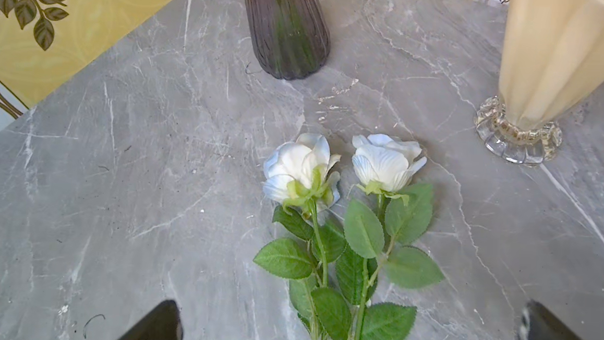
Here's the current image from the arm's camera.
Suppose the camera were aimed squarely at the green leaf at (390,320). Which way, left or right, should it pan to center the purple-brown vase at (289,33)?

Left.

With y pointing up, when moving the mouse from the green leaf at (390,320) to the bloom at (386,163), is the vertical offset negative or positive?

Positive.

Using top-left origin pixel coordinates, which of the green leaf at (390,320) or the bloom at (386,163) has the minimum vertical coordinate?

The bloom.

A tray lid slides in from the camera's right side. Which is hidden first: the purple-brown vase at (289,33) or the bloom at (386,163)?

The bloom.

